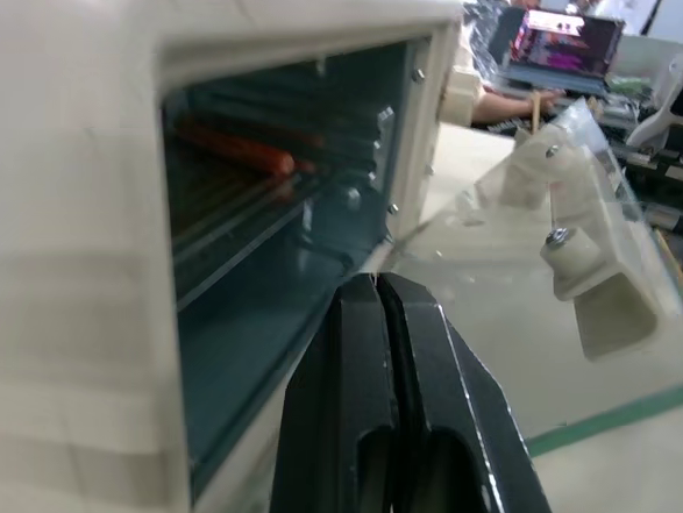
depth from camera for the point at (x=56, y=348)
In inches, please. 3.6 in
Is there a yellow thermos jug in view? no
Compared to the point at (x=106, y=139), how much farther from the lens is the point at (x=297, y=184)? In inches, please. 10.4 in
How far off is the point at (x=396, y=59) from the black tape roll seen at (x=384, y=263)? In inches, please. no black tape roll in this image
